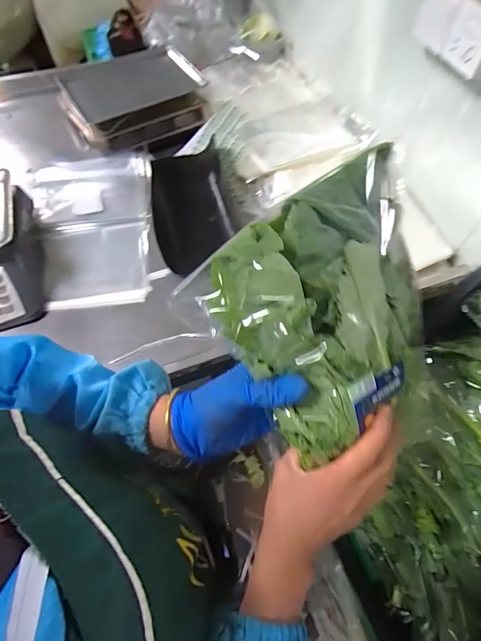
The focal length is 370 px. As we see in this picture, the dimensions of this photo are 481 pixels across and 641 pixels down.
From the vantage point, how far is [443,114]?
76.5 centimetres

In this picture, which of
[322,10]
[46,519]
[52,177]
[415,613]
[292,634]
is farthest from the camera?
[322,10]

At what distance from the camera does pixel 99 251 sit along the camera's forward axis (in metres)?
0.830

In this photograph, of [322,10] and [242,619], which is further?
[322,10]

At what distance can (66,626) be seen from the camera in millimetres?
199

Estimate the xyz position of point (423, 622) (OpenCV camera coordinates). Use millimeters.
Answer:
(237, 392, 481)

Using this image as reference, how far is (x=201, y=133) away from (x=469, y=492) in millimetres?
963

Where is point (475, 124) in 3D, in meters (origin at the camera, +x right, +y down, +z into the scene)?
(0.438, -0.366, 0.693)

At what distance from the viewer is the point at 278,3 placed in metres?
1.225

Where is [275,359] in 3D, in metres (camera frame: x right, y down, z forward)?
(0.027, 0.030, 0.289)

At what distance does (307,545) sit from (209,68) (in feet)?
3.884

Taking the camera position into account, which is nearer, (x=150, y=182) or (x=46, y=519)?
(x=46, y=519)

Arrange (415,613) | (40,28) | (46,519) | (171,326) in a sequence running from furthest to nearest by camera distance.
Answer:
1. (40,28)
2. (171,326)
3. (415,613)
4. (46,519)

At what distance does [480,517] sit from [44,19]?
2.103 m

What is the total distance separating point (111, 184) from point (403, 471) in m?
0.848

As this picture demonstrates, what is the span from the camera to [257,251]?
0.266 meters

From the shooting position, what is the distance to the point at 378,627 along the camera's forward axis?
1.771ft

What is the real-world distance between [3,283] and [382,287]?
0.683 metres

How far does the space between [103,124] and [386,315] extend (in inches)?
34.07

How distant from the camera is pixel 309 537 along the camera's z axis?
0.321 m

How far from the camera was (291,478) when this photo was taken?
0.337m

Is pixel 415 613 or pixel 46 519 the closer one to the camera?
pixel 46 519

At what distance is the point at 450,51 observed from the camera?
627mm
